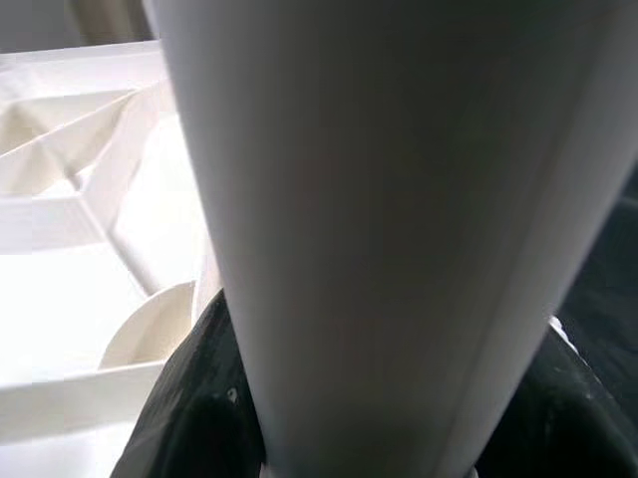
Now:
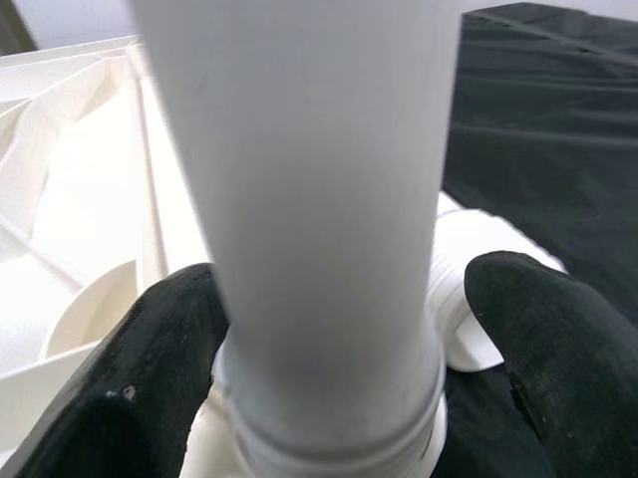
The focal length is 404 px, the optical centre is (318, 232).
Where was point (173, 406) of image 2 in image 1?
on the gripper
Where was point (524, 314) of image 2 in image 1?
on the gripper
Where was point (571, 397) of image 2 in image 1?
on the gripper
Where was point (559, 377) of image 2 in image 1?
on the gripper
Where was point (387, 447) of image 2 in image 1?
out of view
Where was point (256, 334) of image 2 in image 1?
out of view
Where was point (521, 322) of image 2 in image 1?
on the gripper
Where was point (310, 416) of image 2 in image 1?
out of view
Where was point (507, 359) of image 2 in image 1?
on the gripper
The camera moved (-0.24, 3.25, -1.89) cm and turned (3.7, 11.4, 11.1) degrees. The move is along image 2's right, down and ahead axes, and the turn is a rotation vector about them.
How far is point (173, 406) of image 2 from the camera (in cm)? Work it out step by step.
Same point in image 1: it moves with the camera, so can't triangulate
Depth by eye ≈ 6.1 cm
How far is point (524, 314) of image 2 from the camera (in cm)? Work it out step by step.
Same point in image 1: it moves with the camera, so can't triangulate
Depth by eye ≈ 7.4 cm
